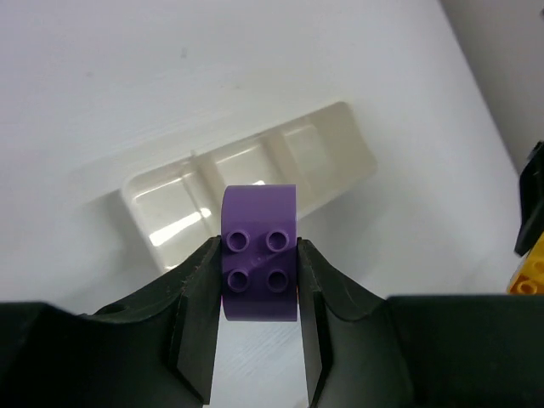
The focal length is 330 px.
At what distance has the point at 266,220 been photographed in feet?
0.450

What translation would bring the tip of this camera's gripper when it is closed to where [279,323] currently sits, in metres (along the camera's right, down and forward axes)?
(0.011, 0.110, 0.211)

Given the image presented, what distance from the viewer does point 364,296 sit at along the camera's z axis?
8.3cm

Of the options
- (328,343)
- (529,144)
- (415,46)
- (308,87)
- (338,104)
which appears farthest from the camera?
(529,144)

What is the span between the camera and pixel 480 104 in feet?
2.116

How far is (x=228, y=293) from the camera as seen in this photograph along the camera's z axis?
0.453 ft

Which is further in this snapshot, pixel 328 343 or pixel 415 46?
pixel 415 46

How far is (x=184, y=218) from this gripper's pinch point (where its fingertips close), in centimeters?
19.7

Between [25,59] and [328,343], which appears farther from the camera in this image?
[25,59]

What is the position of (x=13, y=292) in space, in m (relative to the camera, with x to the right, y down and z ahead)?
(-0.204, 0.069, 0.256)

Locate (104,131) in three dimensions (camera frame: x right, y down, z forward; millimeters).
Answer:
(-159, -68, 309)

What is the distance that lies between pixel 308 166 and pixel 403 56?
299 mm

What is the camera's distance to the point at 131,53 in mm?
333

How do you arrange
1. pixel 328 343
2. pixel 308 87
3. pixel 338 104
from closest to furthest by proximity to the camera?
pixel 328 343 → pixel 338 104 → pixel 308 87

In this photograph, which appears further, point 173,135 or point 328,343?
point 173,135

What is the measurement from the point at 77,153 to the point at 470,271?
57.1 centimetres

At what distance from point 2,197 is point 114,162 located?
8.8cm

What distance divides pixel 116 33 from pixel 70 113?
0.320 feet

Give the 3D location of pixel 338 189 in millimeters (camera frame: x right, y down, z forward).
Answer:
(81, -20, 425)

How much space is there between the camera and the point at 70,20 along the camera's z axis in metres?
0.310

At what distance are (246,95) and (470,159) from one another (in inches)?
17.22

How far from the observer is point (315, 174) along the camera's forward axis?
0.412 meters

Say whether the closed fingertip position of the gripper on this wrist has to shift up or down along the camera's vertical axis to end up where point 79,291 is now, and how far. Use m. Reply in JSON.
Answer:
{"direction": "down", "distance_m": 0.055}

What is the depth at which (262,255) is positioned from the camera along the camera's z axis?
0.136 m

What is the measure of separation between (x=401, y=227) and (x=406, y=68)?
271 millimetres

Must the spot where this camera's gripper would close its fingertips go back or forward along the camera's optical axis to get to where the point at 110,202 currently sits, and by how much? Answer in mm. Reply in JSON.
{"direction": "forward", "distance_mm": 151}

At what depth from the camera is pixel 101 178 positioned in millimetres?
300
